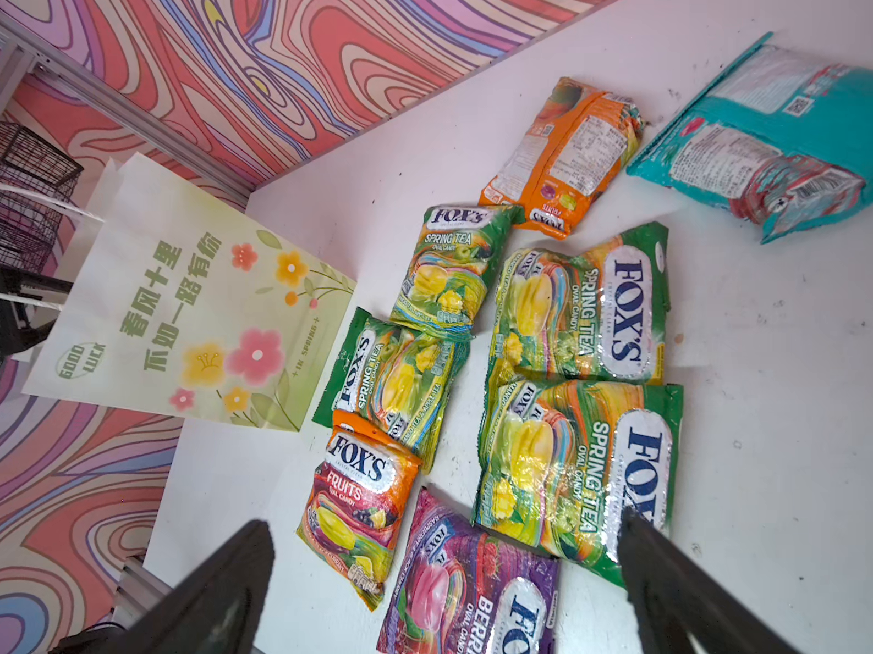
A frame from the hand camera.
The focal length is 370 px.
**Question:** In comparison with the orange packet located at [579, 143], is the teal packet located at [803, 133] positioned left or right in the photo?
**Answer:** right

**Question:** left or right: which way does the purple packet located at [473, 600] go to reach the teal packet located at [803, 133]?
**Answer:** right

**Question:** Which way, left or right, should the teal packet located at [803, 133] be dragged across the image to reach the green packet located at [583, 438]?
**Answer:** left

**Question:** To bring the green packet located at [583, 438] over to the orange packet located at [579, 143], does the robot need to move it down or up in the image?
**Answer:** up

